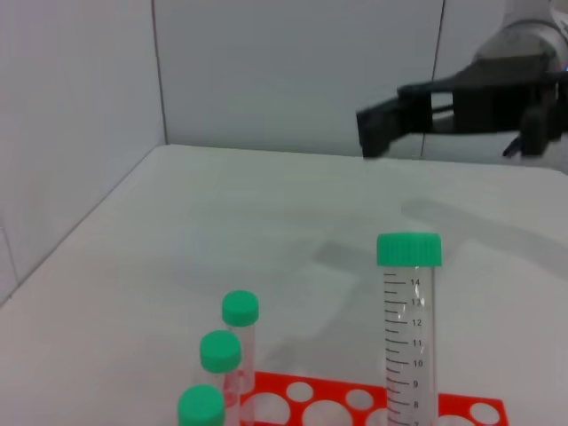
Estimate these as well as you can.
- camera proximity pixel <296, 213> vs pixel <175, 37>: Pixel <296, 213>.
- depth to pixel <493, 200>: 0.679 meters.
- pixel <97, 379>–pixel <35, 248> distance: 0.176 meters.
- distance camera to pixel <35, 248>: 0.524 meters.
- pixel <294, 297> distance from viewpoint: 0.498 meters.
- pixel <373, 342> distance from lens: 0.449 meters.
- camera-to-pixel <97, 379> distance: 0.408 meters.
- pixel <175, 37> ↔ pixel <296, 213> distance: 0.316 meters.
